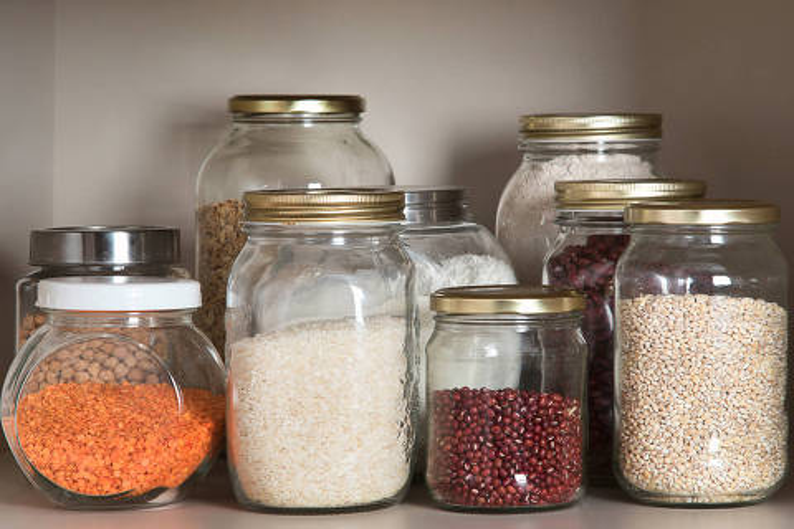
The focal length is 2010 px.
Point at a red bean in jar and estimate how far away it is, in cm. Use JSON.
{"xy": [594, 281], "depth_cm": 111.9}
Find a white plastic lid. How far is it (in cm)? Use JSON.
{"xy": [118, 295], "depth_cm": 107.2}
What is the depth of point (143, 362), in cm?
108.8
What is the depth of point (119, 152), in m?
1.362
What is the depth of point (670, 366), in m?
1.049
